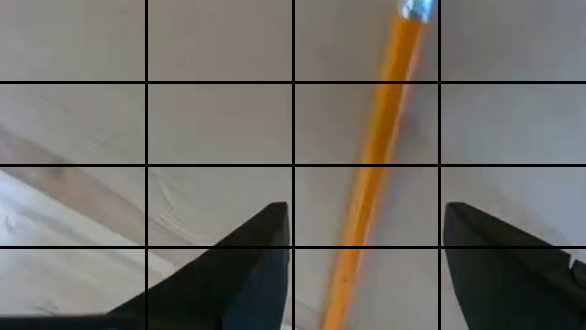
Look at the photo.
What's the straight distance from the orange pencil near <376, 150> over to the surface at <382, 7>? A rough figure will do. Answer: 4 cm
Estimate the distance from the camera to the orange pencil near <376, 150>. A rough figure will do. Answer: 13 cm
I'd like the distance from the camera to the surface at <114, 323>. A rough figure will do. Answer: 4 cm
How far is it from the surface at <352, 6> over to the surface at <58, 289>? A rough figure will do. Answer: 14 cm
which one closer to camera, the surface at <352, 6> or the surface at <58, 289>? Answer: the surface at <352, 6>
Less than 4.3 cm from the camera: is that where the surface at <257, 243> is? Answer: nope
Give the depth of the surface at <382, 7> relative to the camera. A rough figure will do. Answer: 11 cm
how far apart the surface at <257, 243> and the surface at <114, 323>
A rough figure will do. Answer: 5 cm
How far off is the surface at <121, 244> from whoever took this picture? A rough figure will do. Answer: 16 cm
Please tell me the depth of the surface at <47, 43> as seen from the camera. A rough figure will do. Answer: 12 cm
